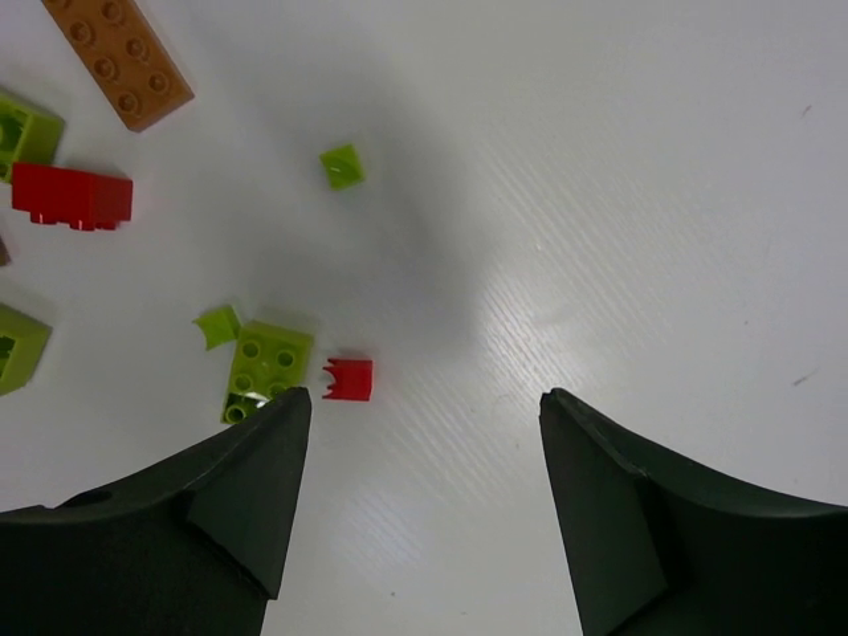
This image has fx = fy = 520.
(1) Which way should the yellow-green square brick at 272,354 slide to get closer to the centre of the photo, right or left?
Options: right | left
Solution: right
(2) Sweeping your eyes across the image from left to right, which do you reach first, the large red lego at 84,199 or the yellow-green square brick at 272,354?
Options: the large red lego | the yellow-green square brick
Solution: the large red lego
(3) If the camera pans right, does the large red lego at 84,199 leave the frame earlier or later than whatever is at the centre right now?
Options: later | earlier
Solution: earlier
